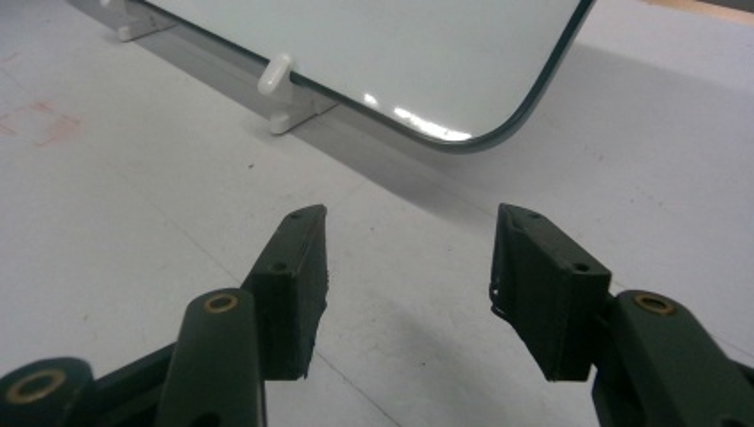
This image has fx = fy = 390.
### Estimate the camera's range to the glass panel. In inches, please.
6 in

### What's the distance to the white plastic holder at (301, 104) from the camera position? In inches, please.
8 in

